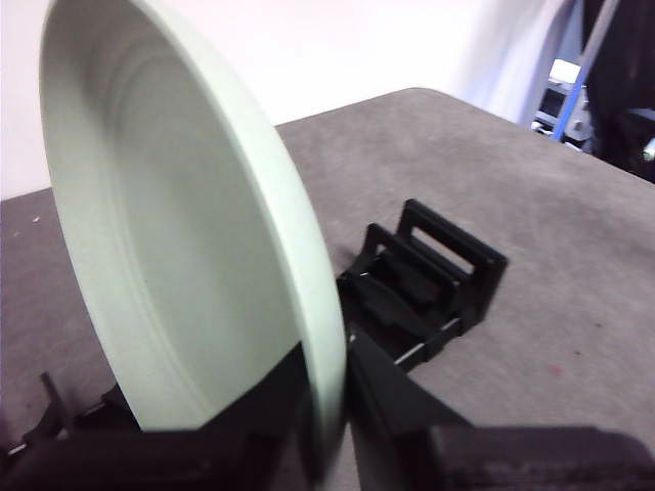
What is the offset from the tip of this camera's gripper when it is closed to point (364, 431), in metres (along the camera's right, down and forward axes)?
(0.007, 0.014, -0.031)

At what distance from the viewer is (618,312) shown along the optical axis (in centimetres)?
48.2

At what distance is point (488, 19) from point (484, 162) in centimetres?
46.8

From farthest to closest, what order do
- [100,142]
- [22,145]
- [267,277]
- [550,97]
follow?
[550,97]
[22,145]
[100,142]
[267,277]

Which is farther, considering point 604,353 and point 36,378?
point 604,353

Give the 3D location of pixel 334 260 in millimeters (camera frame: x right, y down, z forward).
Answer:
(-1, 15, 505)

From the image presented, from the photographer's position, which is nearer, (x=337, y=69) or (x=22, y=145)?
(x=22, y=145)

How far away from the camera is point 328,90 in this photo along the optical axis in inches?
30.84

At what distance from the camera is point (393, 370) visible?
10.4cm

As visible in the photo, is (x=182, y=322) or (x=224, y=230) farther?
(x=182, y=322)

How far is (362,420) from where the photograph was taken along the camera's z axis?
0.338ft

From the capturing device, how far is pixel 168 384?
0.215 meters

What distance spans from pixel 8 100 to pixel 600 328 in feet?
2.107

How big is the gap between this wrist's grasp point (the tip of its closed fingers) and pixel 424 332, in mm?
286

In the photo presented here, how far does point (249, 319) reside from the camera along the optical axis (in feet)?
0.560

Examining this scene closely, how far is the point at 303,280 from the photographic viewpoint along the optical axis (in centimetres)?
9.3

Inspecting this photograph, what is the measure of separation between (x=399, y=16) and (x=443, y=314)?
0.610 meters

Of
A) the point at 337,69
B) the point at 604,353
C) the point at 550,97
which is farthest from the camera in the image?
the point at 550,97

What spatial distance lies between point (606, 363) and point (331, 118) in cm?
54.3

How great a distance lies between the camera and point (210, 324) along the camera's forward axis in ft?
0.633

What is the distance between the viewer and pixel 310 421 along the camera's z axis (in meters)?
0.096

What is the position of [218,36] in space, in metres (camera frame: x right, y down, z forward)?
(-0.150, -0.270, 0.599)

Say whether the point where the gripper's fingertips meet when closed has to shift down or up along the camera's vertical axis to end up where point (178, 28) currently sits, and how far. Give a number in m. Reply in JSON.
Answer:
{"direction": "up", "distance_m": 0.073}

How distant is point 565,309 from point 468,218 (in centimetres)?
16.5

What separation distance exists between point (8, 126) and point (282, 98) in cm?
36.8

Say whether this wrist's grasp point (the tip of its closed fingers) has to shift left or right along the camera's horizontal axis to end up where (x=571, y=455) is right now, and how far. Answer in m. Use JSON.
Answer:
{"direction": "right", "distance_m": 0.027}

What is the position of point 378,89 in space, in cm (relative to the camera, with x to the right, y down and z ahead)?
(8.0, -29.4, 87.1)
